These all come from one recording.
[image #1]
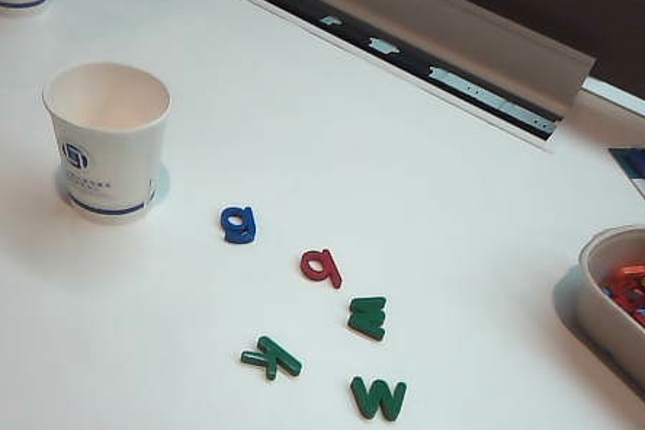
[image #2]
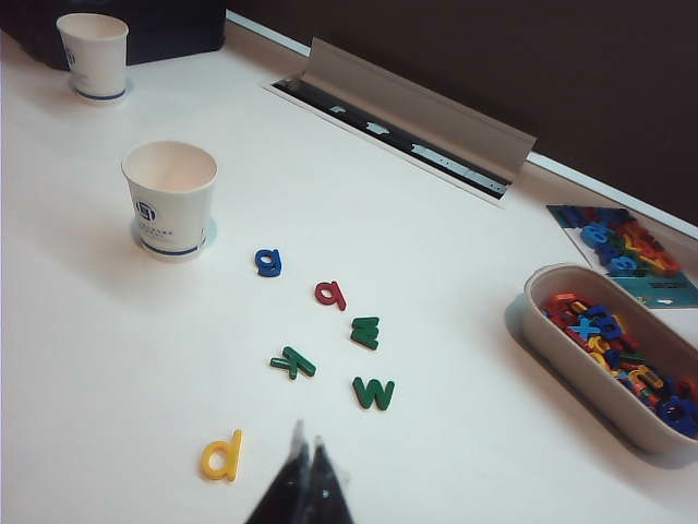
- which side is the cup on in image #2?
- Left
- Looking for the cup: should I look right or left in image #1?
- Left
